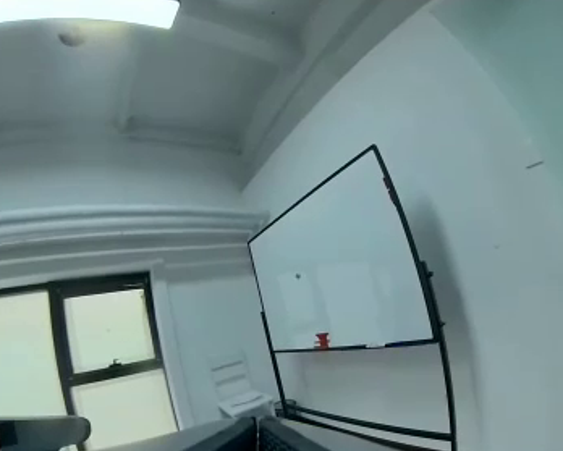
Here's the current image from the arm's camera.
In the comparison between the whiteboard at (351,273) and point (316,240), the closer to the camera is the whiteboard at (351,273).
Point (327,138) is at a depth of 186 cm.
Looking through the camera, point (99,167) is about 210 cm away.
